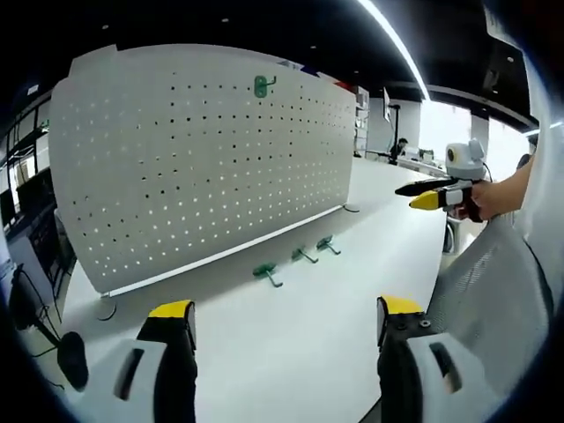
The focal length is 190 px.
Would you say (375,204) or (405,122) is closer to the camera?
(375,204)

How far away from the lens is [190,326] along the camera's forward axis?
0.08m

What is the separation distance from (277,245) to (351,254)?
159mm

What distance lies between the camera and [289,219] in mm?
447

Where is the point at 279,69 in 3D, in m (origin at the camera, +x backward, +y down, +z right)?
(-0.280, -0.284, -0.008)

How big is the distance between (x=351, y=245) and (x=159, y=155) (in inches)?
16.08

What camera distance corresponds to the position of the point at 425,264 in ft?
1.03

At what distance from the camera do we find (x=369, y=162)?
65.73 inches

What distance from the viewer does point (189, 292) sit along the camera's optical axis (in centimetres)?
25.9

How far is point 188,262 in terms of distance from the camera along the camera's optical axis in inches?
11.97

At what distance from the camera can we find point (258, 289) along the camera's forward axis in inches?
11.04

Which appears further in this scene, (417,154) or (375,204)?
(417,154)

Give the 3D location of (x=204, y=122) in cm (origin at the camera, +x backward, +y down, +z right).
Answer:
(-24.1, -14.3, -12.3)

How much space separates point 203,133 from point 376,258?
40.0cm

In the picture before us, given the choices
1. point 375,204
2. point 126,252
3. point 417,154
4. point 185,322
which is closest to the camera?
point 185,322

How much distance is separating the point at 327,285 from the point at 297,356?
0.445 feet

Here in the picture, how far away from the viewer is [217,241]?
0.33 metres

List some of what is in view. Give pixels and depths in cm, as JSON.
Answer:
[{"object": "white table", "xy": [292, 345], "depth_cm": 19.2}, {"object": "white pegboard mounting plate", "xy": [203, 150], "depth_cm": 25.8}]
